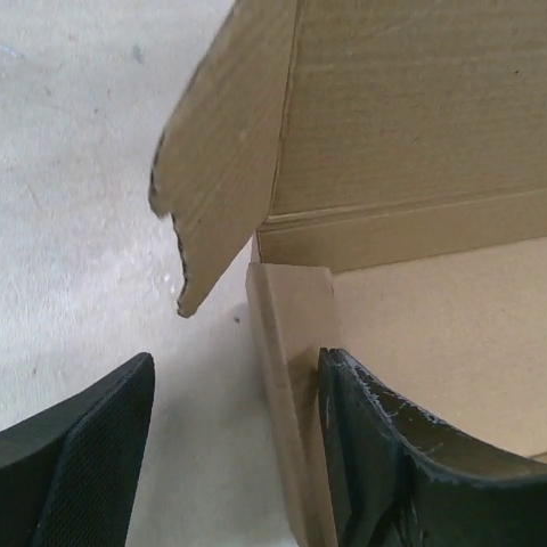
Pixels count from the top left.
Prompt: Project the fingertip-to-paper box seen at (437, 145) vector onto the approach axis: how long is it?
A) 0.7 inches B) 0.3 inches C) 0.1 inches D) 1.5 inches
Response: D

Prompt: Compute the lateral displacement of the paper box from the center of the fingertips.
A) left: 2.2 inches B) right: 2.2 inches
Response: B

